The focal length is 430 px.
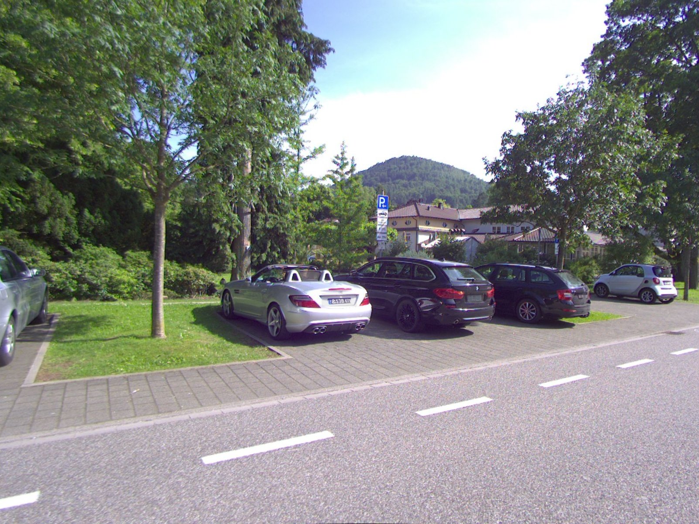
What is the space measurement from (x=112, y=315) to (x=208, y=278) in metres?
9.40

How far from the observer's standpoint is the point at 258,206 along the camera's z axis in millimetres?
20552

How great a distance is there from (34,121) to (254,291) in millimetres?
4191

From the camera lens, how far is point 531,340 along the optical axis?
834 cm

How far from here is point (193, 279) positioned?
16.6 m

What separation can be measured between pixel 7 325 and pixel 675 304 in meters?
19.4

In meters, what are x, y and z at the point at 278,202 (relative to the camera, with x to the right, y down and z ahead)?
(-3.50, -2.83, 21.42)

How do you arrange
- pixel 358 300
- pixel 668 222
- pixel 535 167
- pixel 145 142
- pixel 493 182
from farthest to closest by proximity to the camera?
pixel 668 222
pixel 493 182
pixel 535 167
pixel 358 300
pixel 145 142

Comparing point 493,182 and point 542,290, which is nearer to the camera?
point 542,290

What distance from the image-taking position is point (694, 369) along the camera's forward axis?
6.26 metres

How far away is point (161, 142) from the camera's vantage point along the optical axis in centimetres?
663

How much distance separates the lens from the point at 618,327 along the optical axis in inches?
408

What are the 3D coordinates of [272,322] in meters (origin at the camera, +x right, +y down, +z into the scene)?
(-1.36, 1.04, 7.71)

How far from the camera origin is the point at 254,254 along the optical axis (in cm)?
2037

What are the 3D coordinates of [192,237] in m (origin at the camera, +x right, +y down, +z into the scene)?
(-7.18, -1.07, 19.96)

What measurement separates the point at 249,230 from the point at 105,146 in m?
17.0

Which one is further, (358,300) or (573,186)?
(573,186)

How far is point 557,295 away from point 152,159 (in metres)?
8.99

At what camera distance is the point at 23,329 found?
7.43 meters

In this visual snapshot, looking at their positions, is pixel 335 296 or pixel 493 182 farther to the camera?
pixel 493 182

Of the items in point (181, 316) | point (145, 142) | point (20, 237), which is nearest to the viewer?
point (145, 142)

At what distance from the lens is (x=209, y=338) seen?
724cm

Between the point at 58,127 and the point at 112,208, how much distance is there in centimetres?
1472
